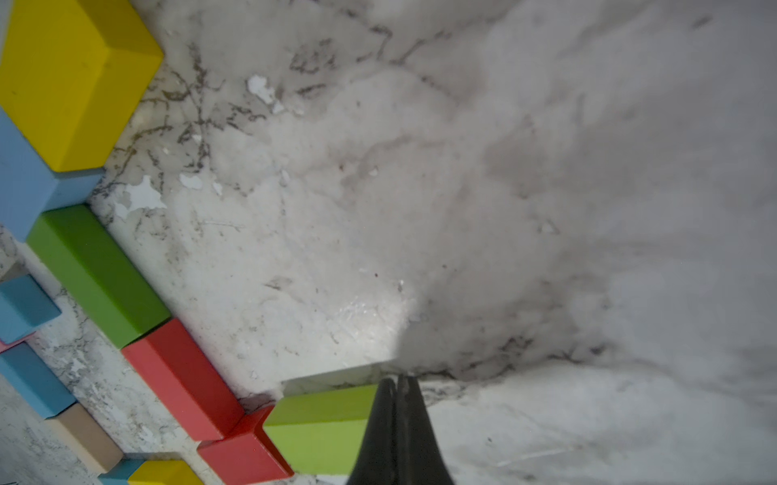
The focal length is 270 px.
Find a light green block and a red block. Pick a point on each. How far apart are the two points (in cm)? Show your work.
Light green block: pixel (314, 425), depth ≈ 10.8 cm
Red block: pixel (166, 356), depth ≈ 12.5 cm
Offset in the image plane ≈ 7.6 cm
Depth offset = 12.5 − 10.8 = 1.7 cm
Straight-line distance = √(offset in the image plane² + depth offset²) = √(7.6² + 1.7²) = 7.8 cm
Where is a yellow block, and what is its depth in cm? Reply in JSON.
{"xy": [82, 53], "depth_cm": 7.3}
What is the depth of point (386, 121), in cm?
7.1
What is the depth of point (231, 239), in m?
0.104
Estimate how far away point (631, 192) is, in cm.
6.1
